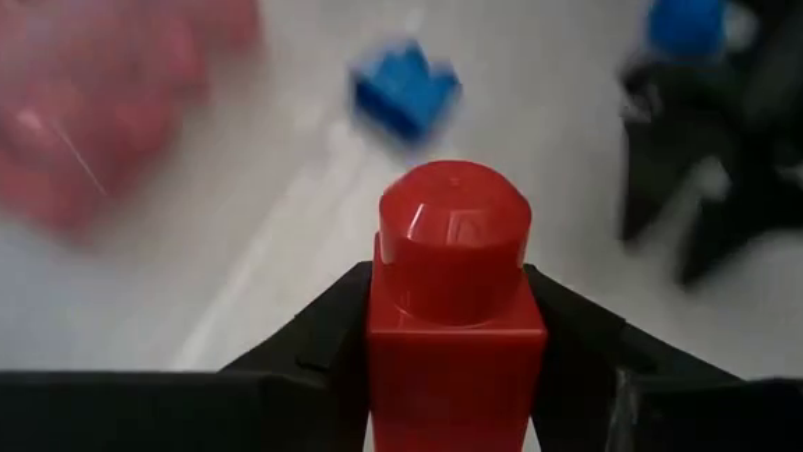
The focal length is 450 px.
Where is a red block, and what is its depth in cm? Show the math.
Pixel: (456, 327)
Edge pixels: (370, 306), (536, 306)
Span in pixels = 536 − 370 = 166 px
Real span ≈ 2.9 cm
Distance = focal length × real span ÷ span in pixels = 450 × 2.9 ÷ 166 = 7.9 cm
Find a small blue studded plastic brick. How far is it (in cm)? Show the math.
Pixel: (406, 89)
Edge pixels: (369, 64), (443, 115)
Span in pixels = √((443 − 369)² + (115 − 64)²) = 90 px
Real span ≈ 5.9 cm
Distance = focal length × real span ÷ span in pixels = 450 × 5.9 ÷ 90 = 29.5 cm
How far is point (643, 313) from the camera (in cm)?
29.2
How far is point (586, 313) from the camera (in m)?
0.076
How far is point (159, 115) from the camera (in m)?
0.264
